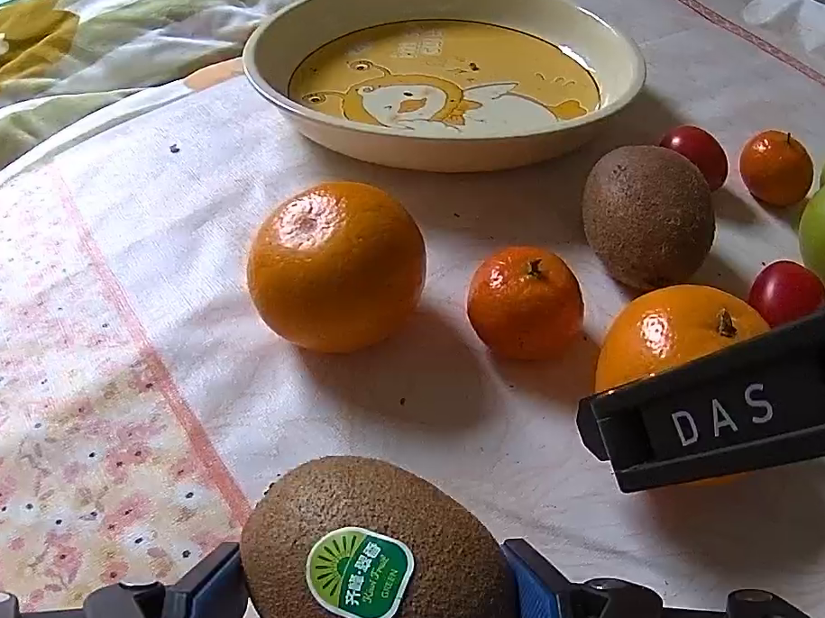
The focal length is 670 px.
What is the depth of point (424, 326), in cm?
23.5
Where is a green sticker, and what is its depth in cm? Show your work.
Position in the image: (376, 581)
Opposite edges: (307, 555), (405, 593)
Apparent size = √((405 − 307)² + (593 − 555)²) = 105 px
Real size ≈ 2.0 cm
Distance from the camera = focal length × real size ÷ apparent size = 670 × 2.0 ÷ 105 = 12.8 cm
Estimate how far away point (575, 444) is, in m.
0.205
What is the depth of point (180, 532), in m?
0.195
